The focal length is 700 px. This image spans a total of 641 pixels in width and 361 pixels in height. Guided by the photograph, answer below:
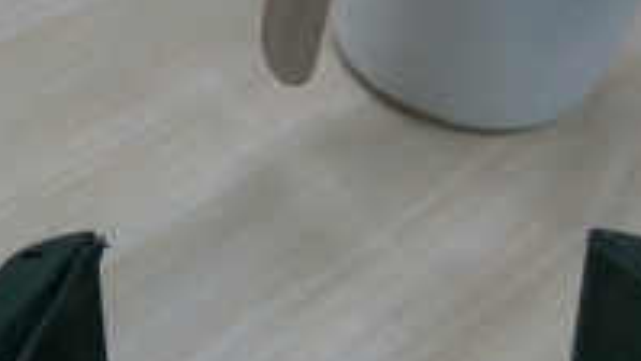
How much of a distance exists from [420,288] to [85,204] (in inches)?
3.03

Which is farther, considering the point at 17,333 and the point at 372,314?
the point at 372,314

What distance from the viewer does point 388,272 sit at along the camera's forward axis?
0.154m

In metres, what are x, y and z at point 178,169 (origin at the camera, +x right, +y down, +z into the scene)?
(-0.034, -0.003, 0.166)

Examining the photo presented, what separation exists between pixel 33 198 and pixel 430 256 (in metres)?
0.091

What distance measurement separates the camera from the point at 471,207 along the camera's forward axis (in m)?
0.170

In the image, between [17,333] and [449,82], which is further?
[449,82]

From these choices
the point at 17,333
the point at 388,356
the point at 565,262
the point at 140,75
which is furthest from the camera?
the point at 140,75

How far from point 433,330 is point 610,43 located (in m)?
0.088

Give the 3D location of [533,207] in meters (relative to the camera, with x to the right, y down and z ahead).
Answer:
(0.052, 0.007, 0.173)

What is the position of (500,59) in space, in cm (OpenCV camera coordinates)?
(4.3, -2.8, 17.0)

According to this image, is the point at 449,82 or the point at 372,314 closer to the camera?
the point at 372,314

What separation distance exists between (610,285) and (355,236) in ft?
0.250

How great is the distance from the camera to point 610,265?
89 mm

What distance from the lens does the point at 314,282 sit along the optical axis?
15.0 centimetres

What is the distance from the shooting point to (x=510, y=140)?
0.188 m

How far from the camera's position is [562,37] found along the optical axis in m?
0.167

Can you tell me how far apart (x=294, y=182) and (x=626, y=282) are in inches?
3.69

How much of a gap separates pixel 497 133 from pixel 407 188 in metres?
0.034

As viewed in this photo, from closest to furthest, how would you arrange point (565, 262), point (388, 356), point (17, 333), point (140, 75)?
point (17, 333) → point (388, 356) → point (565, 262) → point (140, 75)

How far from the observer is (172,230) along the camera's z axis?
0.154m

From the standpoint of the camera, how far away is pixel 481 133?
188mm

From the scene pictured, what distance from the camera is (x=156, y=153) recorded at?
0.552ft
